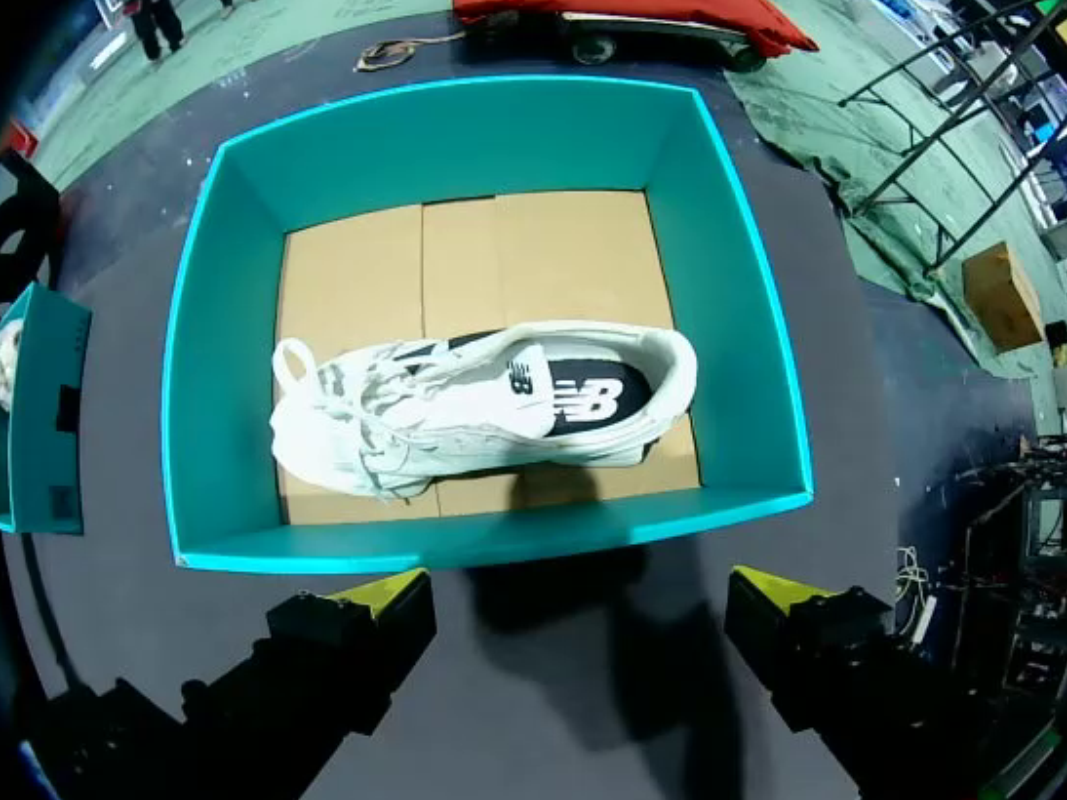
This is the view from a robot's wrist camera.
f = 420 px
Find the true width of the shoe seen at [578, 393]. approximately 7.5 cm
